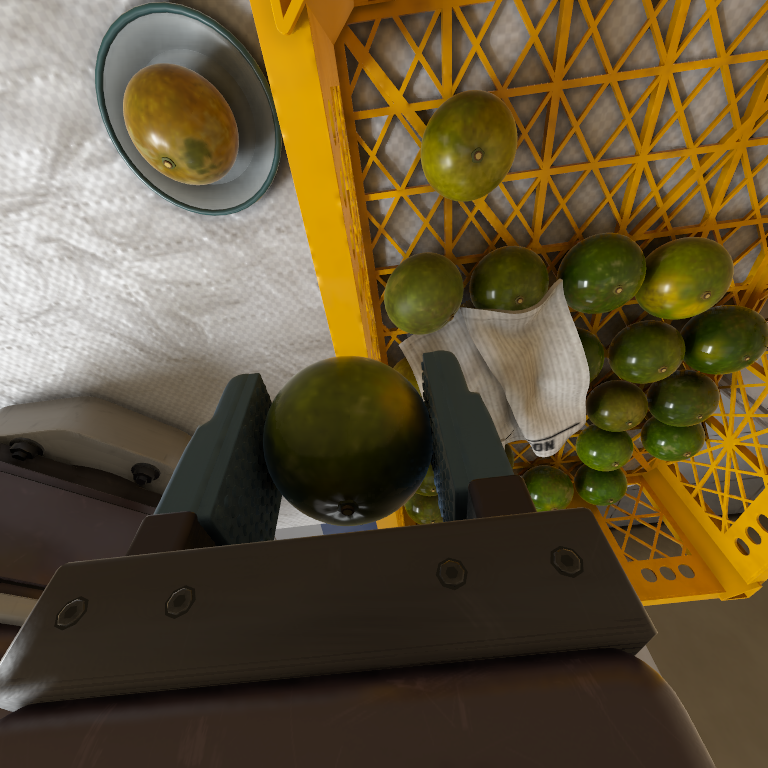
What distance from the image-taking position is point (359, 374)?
0.332ft

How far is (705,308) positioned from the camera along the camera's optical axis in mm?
272

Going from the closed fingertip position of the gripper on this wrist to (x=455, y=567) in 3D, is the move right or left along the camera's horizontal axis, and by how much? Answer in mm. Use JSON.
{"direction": "right", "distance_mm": 23}

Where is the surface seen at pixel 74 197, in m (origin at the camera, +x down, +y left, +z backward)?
(-0.128, 0.213, -0.256)

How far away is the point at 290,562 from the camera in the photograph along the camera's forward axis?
0.06 meters

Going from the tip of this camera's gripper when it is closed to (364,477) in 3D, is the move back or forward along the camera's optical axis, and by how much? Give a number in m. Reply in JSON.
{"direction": "back", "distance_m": 0.036}

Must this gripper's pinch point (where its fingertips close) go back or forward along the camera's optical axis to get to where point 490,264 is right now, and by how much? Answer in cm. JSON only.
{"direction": "forward", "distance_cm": 13.2}

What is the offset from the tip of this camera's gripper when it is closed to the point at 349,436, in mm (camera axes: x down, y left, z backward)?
(6, -3, 37)

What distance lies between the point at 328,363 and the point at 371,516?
0.04 meters

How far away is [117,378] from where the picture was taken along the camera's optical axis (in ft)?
1.16

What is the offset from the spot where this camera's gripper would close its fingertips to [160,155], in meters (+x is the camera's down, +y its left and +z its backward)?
(-0.129, 0.107, -0.068)

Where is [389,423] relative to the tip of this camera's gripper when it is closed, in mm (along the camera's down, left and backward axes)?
(3, -13, 34)

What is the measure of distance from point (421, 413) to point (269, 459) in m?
0.04

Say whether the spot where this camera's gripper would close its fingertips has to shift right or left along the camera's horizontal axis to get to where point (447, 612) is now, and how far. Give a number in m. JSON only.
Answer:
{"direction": "right", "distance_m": 0.021}

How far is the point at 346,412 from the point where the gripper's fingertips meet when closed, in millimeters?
36

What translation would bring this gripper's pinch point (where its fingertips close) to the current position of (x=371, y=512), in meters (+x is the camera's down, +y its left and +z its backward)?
(0.028, -0.008, 0.027)

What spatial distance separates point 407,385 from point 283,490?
46 millimetres

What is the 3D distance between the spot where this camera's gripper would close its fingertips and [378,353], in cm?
18.3

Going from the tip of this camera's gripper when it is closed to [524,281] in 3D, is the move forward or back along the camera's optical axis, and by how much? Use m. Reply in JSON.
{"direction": "forward", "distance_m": 0.124}

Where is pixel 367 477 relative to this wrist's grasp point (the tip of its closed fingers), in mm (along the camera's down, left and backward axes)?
(16, -8, 35)
